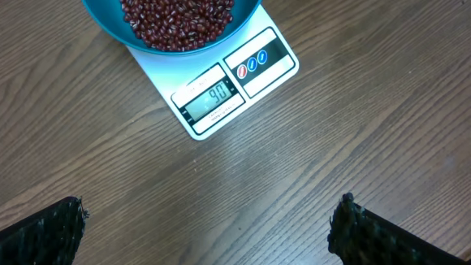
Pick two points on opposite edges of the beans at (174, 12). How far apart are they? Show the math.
Real span ≈ 11.2 cm
Edges: (123, 12), (231, 12)
Span in the image = 231 − 123 = 108 px
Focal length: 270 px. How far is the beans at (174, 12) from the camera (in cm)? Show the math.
Distance from the camera = focal length × real span ÷ span in the image = 270 × 11.2 ÷ 108 = 28.0 cm
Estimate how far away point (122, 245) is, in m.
0.310
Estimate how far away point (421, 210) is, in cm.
32.0
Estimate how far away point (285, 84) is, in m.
0.321
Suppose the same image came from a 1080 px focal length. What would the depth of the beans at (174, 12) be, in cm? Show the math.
Distance from the camera = focal length × real span ÷ span in the image = 1080 × 11.2 ÷ 108 = 112.0 cm
